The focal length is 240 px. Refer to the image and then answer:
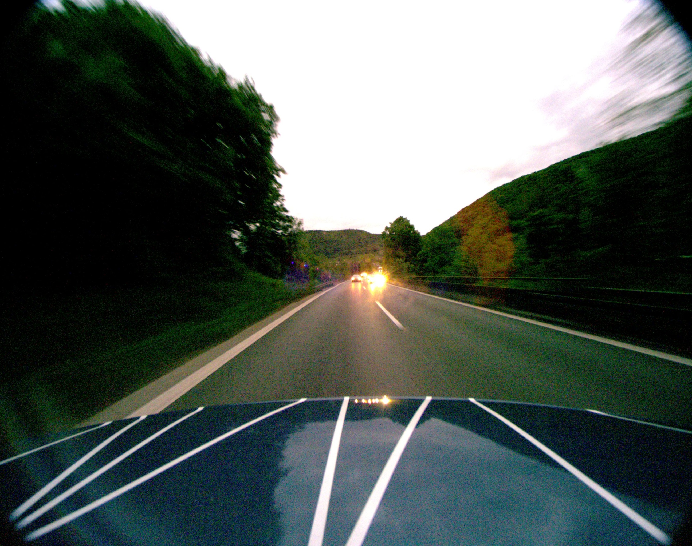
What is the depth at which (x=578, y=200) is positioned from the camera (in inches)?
1659

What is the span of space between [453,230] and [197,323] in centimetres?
4765

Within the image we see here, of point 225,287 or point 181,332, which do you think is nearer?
point 181,332

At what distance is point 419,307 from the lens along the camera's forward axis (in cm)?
1080

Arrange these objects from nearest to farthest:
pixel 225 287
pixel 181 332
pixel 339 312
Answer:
pixel 181 332 → pixel 339 312 → pixel 225 287

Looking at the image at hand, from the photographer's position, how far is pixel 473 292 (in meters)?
11.1

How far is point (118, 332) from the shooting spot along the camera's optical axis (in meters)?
5.99

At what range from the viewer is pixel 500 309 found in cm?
892

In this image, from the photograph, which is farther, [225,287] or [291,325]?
[225,287]

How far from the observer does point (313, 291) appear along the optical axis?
66.7 feet

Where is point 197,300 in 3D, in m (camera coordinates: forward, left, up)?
(10.95, 6.74, -1.14)

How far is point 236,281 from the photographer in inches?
651

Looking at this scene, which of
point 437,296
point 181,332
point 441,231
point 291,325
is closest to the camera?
point 181,332

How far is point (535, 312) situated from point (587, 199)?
50.2 metres

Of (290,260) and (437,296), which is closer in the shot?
(437,296)

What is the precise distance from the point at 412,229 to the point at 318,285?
47026mm

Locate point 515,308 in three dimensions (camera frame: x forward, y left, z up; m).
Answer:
(8.16, -5.66, -1.09)

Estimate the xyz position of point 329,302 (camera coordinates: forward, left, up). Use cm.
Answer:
(1376, 104, -154)

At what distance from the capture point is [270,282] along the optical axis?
64.7 ft

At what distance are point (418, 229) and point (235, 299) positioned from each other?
203 ft

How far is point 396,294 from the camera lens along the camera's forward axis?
1742cm

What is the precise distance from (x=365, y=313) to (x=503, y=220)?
4665 cm

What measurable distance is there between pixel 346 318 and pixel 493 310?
5617 mm
